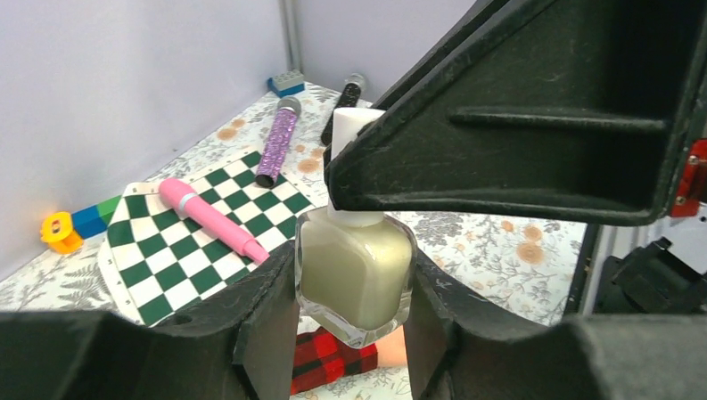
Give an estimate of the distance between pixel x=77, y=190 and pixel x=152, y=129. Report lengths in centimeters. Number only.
15.8

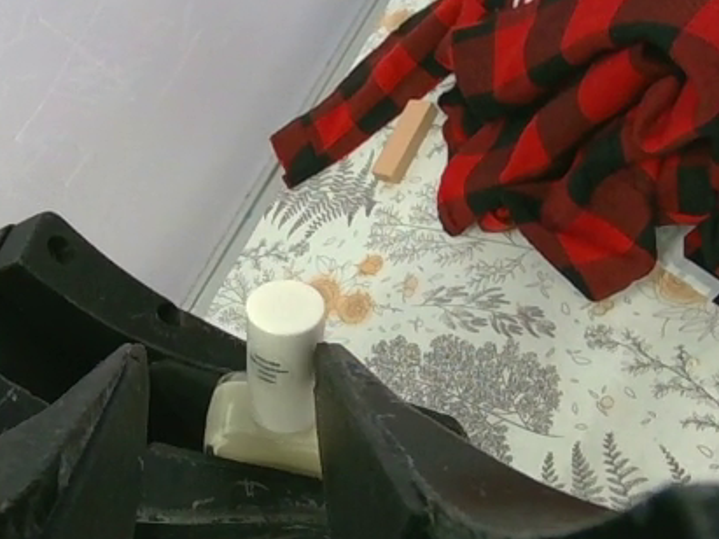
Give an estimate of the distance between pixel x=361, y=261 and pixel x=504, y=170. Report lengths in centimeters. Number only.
16.2

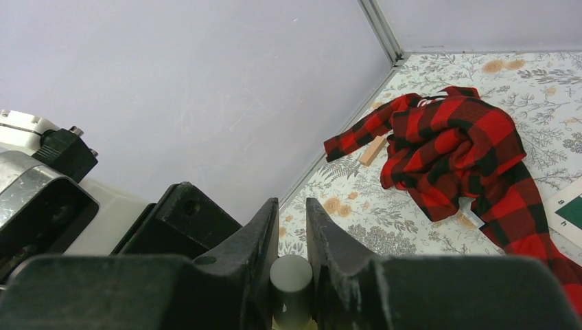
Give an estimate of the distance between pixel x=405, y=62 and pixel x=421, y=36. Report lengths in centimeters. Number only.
7.3

